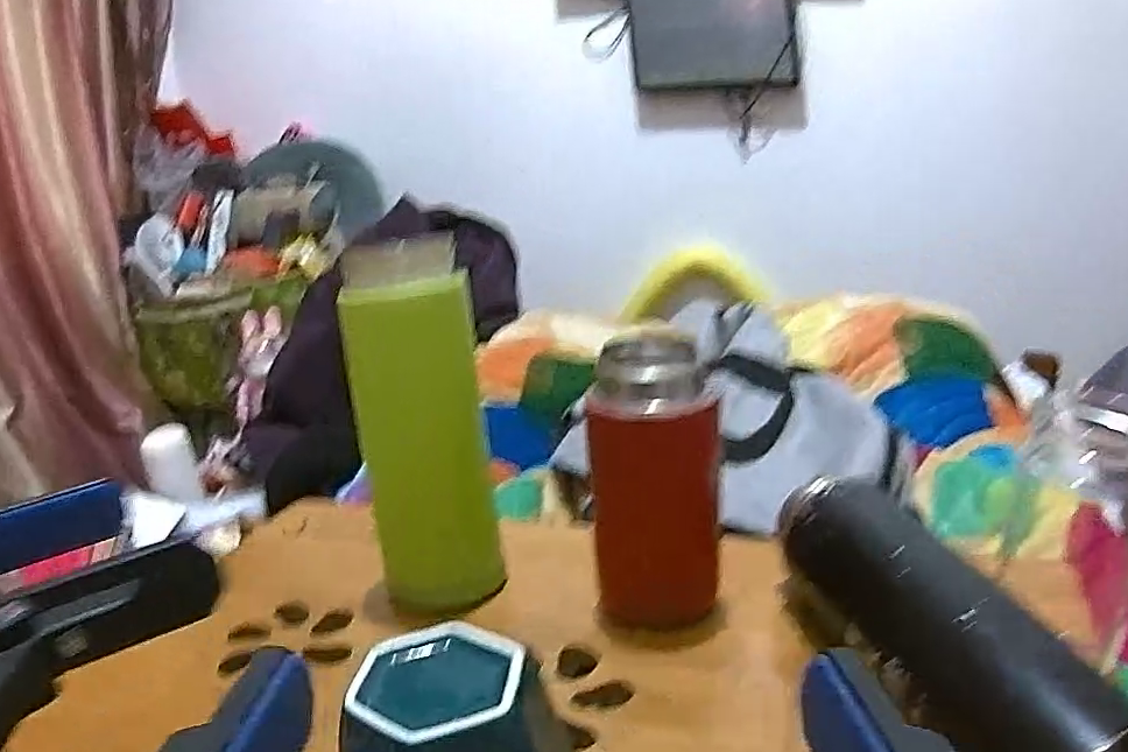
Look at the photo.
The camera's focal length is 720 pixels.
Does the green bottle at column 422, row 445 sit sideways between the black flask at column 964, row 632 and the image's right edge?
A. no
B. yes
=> A
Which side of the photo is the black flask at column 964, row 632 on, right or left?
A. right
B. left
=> A
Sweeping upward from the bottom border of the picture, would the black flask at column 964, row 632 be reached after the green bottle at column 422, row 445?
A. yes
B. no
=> B
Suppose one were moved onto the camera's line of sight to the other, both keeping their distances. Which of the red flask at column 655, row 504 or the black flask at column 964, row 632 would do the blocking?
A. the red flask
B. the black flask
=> B
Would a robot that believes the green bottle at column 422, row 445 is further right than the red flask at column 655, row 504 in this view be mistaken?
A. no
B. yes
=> B
